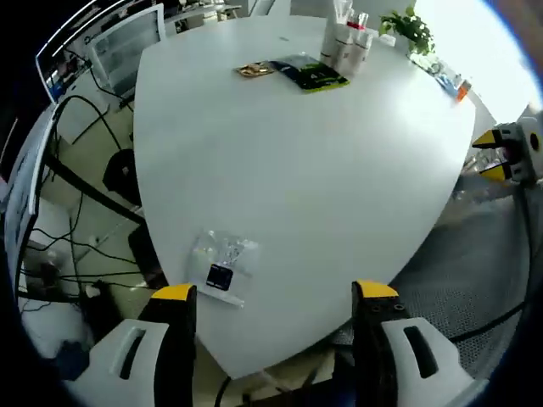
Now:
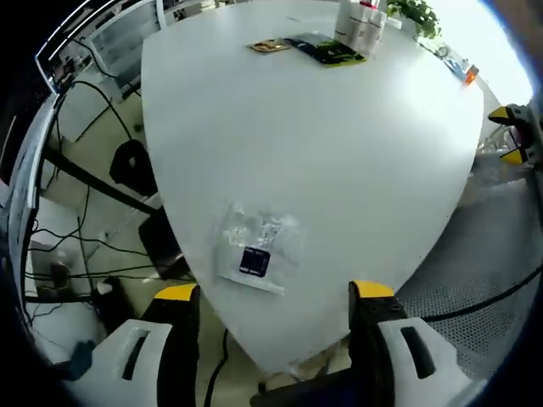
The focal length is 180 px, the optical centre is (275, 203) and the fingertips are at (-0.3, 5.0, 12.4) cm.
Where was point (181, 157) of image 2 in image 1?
[165, 178]
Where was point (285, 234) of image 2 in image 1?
[246, 255]
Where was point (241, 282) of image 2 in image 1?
[207, 294]
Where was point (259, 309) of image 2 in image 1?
[223, 319]
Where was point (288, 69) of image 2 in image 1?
[270, 95]
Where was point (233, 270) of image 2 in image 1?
[201, 284]
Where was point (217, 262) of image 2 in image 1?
[188, 276]
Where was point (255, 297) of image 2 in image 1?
[221, 308]
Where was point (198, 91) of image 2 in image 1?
[184, 114]
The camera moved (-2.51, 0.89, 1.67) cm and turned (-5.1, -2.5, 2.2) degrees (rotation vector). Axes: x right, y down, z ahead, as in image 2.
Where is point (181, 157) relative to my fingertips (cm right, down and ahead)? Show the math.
In image 1: (165, 178)
Lens distortion: too large to triangulate
Depth ≈ 17.1 cm
Right of the camera ≈ -10.0 cm
Down from the camera ≈ -5.0 cm
Offset = (right, down, depth) - fingertips = (-10.0, -5.0, 17.1) - (-0.3, 5.0, 12.4) = (-9.7, -10.0, 4.7) cm
Between the fingers? no
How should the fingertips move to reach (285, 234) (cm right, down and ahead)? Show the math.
In image 1: (246, 255)
Lens distortion: small
Without the rotation = (246, 255) rotated by (5.1, 2.5, -2.2) degrees = (256, 239)
Shift in x = 256 - 285 = -29 px
Pixels from centre = 256 - 275 = -19 px
Depth = (focal length * move right - pixels from centre * move ahead) / shift = (180 * (-2.51) - (-19) * 1.67) / (-29) = (-451.8 - (-31.73)) / (-29) = -420.07 / (-29) = 14.5 cm
Right of the camera = (x - centre x) * depth / focal length = (285 - 275) * 14.5 / 180 = 0.8 cm
Down from the camera = (y - centre y) * depth / focal length = (234 - 203) * 14.5 / 180 = 2.5 cm
Offset = (right, down, depth) - fingertips = (0.8, 2.5, 14.5) - (-0.3, 5.0, 12.4) = (1.1, -2.5, 2.1) cm
Between the fingers? no
